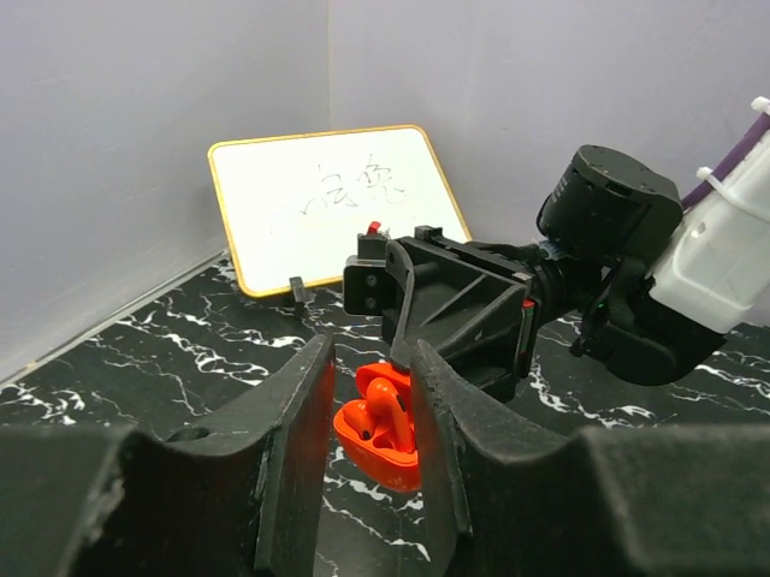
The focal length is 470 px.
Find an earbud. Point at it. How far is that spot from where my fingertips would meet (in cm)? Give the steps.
Where the fingertips would meet: at (370, 351), depth ~ 14.9 cm
Earbud: at (356, 414), depth ~ 20.2 cm
Forward = object depth - fingertip depth = 20.2 - 14.9 = 5.3 cm
Right of the fingertips ~ -0.7 cm
Down from the fingertips ~ 3.4 cm
Straight-line distance = sqrt(forward**2 + right**2 + down**2) = sqrt(5.3**2 + (-0.7)**2 + 3.4**2) = 6.3 cm
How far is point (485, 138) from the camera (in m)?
0.656
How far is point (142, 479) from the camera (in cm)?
4.0
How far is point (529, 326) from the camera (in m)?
0.255
